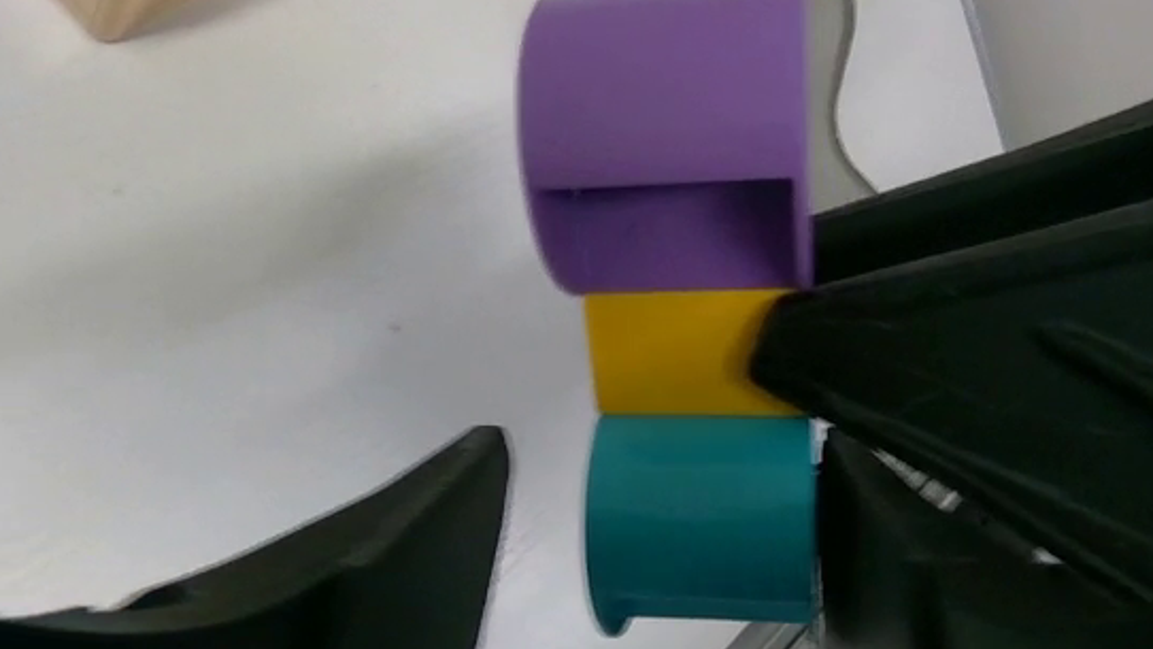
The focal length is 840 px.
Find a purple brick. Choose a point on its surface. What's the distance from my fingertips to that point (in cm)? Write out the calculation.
Where the fingertips would meet: pixel (640, 452), depth ≈ 14.9 cm
Purple brick: pixel (662, 90), depth ≈ 9.0 cm
Forward = object depth - fingertip depth = 9.0 - 14.9 = -5.9 cm
Right of the fingertips ≈ 0.5 cm
Down from the fingertips ≈ -4.6 cm
Straight-line distance = √(forward² + right² + down²) = √((-5.9)² + 0.5² + (-4.6)²) = 7.5 cm
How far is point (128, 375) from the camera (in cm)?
22.7
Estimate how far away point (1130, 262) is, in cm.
9.5
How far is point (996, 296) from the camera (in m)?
0.100
